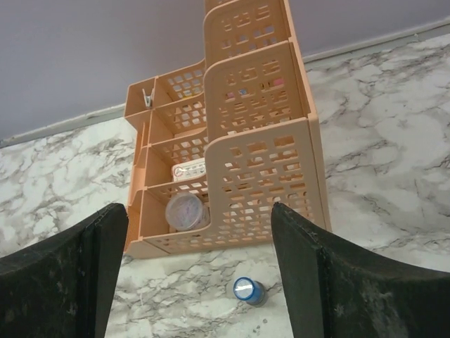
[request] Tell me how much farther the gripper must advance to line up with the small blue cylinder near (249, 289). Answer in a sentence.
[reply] To be level with the small blue cylinder near (249, 289), the gripper must still advance 1.8 in.
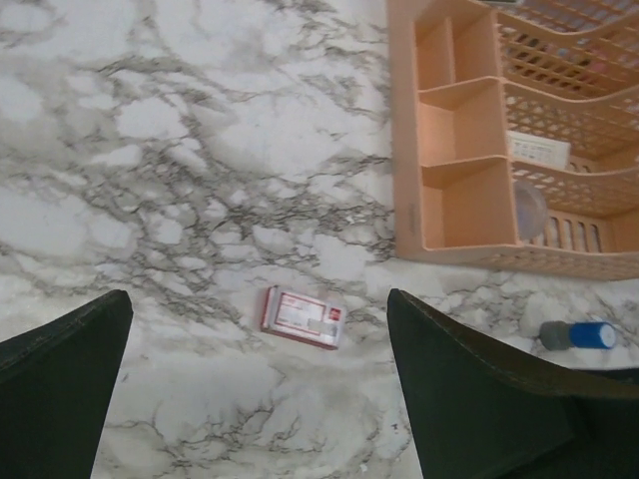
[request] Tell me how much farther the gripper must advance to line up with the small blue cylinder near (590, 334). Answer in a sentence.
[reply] To be level with the small blue cylinder near (590, 334), the gripper must still advance 4.8 in.
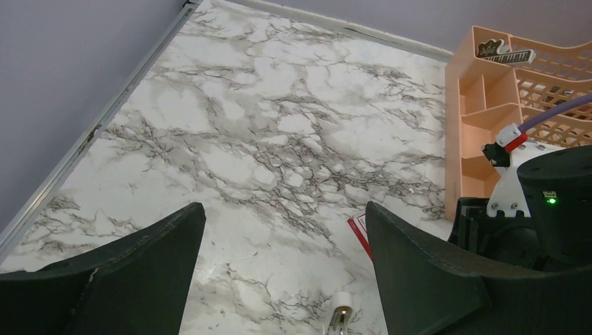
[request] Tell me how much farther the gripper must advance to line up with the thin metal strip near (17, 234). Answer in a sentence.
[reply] To be level with the thin metal strip near (17, 234), the gripper must still advance 3.9 in.
